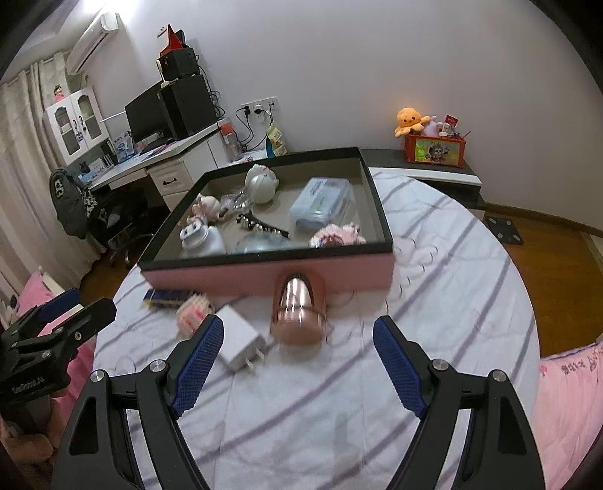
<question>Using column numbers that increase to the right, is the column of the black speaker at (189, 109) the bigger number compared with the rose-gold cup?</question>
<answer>No</answer>
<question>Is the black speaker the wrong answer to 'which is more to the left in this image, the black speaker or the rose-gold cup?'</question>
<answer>No</answer>
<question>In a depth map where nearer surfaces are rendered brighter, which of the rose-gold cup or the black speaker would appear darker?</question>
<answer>The black speaker</answer>
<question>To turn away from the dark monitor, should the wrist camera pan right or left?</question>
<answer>Right</answer>
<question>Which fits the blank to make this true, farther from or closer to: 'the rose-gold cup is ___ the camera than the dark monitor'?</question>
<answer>Closer to</answer>
